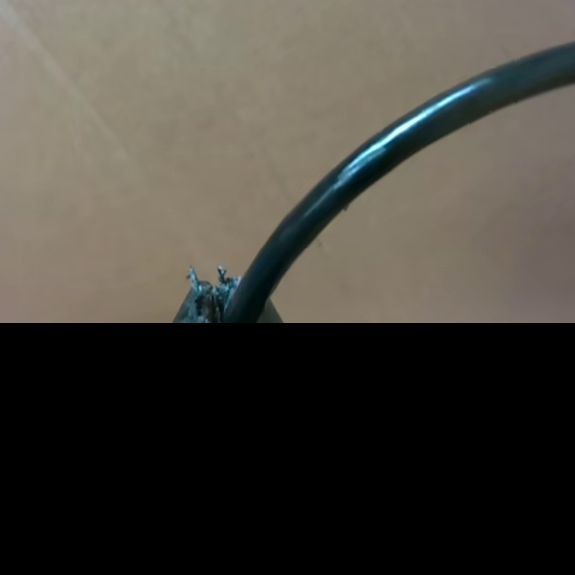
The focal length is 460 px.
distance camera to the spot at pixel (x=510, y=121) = 13.8 inches
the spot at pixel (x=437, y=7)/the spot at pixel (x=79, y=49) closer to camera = the spot at pixel (x=437, y=7)
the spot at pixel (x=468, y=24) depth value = 12.4 inches
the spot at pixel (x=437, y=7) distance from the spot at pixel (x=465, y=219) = 7.5 inches
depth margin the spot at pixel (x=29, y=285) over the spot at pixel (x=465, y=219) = 9.3 inches
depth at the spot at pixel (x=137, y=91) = 15.8 inches
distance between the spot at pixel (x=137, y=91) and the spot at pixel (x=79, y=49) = 2.5 inches
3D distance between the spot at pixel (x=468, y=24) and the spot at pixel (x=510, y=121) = 3.3 inches
